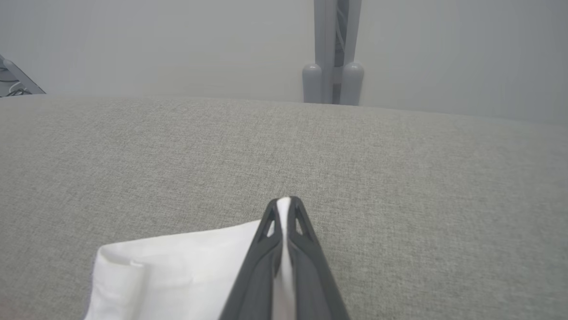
> Please report the distance between the lens and point (440, 177). Tell me briefly.
Point (440, 177) sits 15.9 centimeters from the camera.
> Depth to point (120, 208), please. Tell me briefly.
The range from the camera to point (120, 208) is 17.3 centimeters.
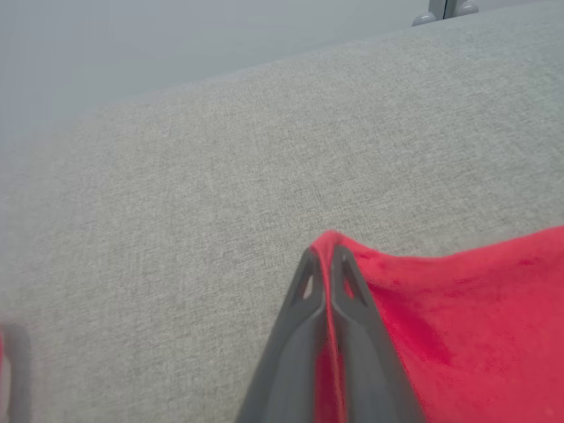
> Please report the distance between the lens and point (370, 362). Tell me briefly.
Point (370, 362) sits 6.3 centimeters from the camera.
> Depth to point (6, 280), please. Tell me briefly.
The range from the camera to point (6, 280) is 16.5 centimeters.
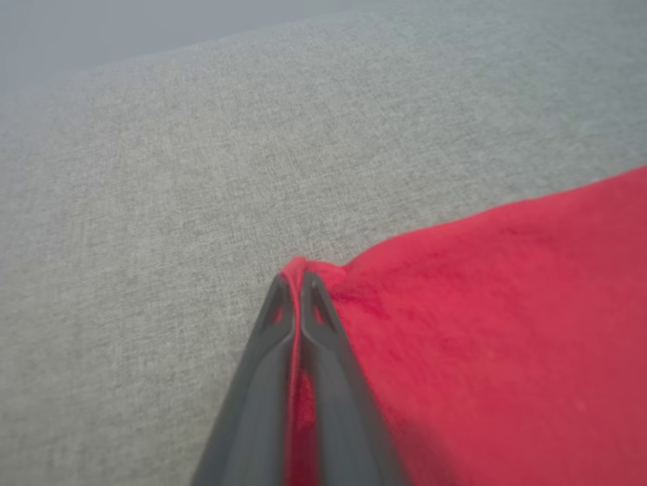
> Please report the distance between the lens and point (21, 210). Tell me briefly.
Point (21, 210) sits 12.3 centimeters from the camera.
> Depth to point (273, 209), please. Tell me briefly.
The range from the camera to point (273, 209) is 11.5 centimeters.
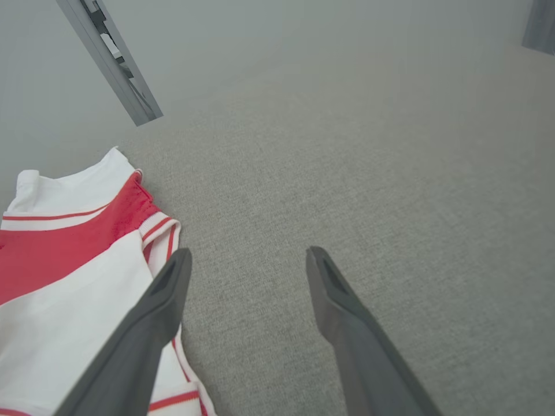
> Please report the distance between the lens and point (107, 318). Tell me briefly.
Point (107, 318) sits 16.6 centimeters from the camera.
> Depth to point (226, 234), please. Tell me briefly.
The range from the camera to point (226, 234) is 20.2 centimeters.
